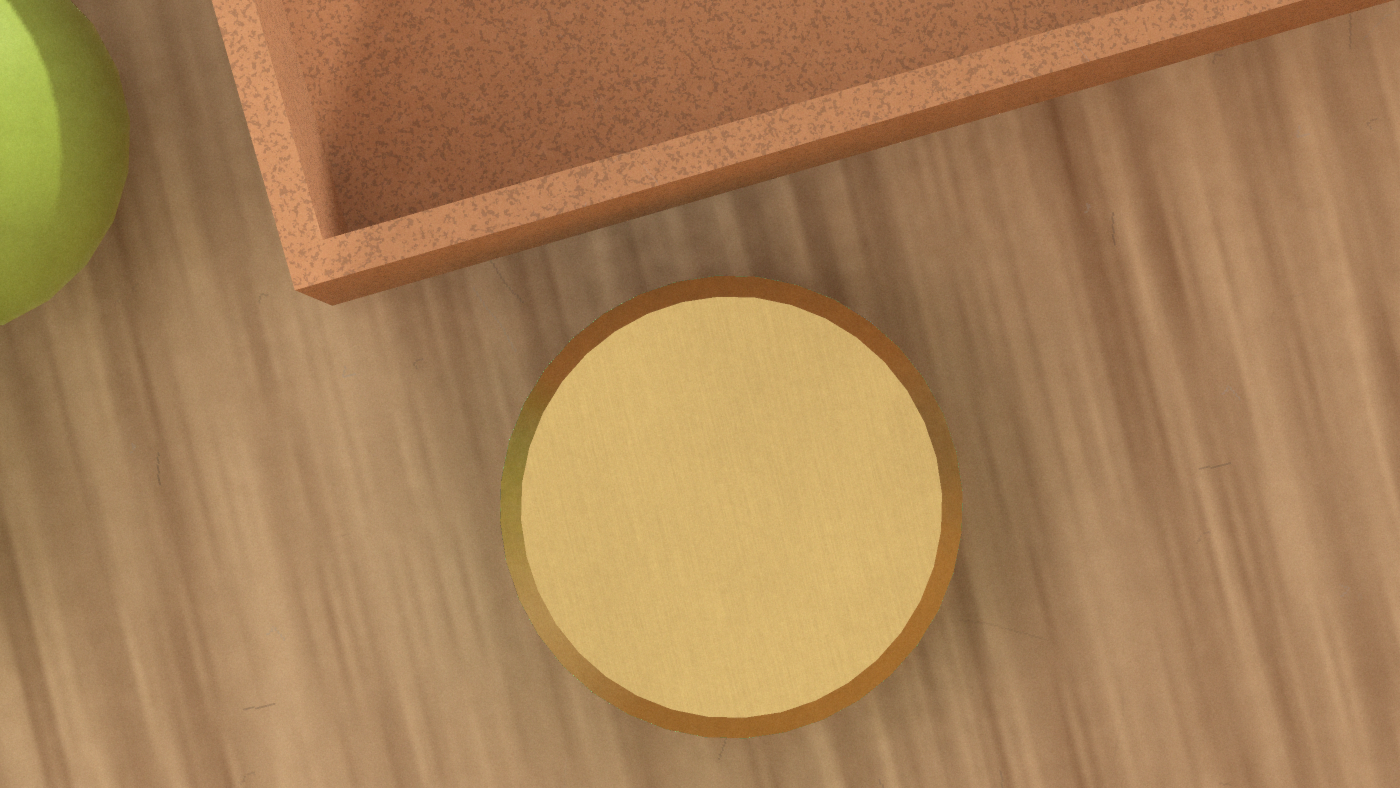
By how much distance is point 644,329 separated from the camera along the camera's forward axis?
769mm

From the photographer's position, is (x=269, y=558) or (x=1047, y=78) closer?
(x=1047, y=78)

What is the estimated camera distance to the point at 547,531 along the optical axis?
2.521 feet

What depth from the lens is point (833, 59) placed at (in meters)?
0.802

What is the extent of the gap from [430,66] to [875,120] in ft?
0.361

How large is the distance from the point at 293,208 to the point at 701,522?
0.322 feet

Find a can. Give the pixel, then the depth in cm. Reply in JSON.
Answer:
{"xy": [731, 506], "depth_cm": 76.9}

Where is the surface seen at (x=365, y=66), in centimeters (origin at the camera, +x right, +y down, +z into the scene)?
(-6.4, -6.2, 80.2)

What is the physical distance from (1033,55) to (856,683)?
0.122 metres

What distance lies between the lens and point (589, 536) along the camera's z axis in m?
0.769

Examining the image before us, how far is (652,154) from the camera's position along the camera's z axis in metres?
0.730

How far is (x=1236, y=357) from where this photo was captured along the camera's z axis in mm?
804

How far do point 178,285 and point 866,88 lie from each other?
15.2 cm

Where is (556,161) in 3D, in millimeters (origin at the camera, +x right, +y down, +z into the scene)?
(-27, -44, 802)

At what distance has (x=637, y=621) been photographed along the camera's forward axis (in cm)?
76.8

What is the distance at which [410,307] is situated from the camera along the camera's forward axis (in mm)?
804

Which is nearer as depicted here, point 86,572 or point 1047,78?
point 1047,78
